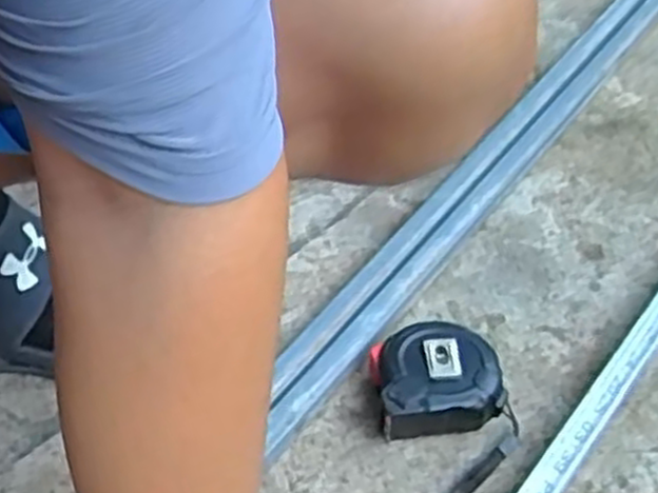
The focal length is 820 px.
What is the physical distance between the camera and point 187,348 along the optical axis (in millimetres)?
262

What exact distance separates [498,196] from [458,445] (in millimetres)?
244

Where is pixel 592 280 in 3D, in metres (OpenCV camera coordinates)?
(0.202, 0.027, 0.675)

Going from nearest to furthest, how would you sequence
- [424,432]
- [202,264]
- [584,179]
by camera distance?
[202,264], [424,432], [584,179]

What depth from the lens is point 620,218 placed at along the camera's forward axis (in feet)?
2.38

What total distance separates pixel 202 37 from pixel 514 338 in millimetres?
458

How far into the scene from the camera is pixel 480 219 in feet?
2.32

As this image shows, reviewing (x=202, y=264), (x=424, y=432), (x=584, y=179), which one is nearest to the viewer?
(x=202, y=264)

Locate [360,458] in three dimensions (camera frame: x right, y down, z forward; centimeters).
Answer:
(1.9, 14.2, 55.7)

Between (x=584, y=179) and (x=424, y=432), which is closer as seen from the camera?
(x=424, y=432)

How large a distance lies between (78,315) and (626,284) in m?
0.51

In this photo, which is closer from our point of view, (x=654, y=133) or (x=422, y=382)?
(x=422, y=382)

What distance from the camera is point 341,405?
0.59 metres

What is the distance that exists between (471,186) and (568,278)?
111 mm

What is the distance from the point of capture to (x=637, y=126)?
81.5cm

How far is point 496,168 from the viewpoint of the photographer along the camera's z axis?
0.74 metres

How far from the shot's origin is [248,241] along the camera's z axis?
261 mm

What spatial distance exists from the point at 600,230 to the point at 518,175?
0.271ft

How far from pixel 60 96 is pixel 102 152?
2.1 centimetres

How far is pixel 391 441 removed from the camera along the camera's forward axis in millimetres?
569

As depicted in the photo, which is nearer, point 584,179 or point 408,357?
point 408,357

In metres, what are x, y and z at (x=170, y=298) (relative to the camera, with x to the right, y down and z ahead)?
(-0.051, 0.017, 0.258)

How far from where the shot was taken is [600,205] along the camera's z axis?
738mm
